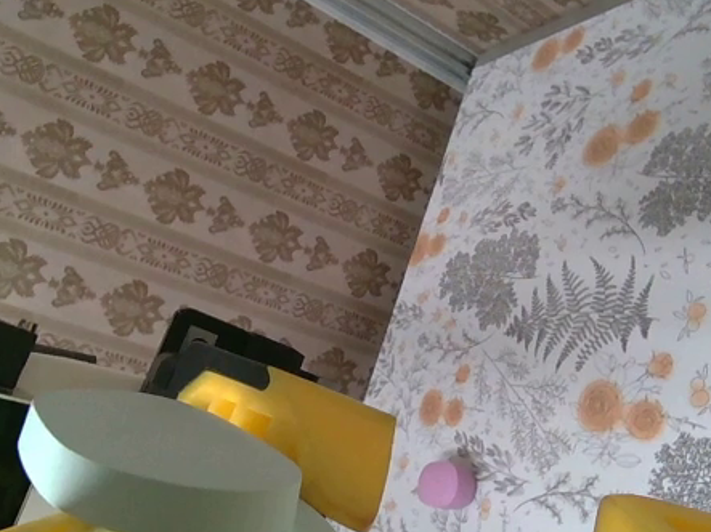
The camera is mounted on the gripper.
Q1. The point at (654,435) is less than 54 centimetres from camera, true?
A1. Yes.

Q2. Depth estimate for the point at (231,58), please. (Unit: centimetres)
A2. 77.7 centimetres.

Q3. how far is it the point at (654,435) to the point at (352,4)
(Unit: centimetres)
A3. 63.8 centimetres.

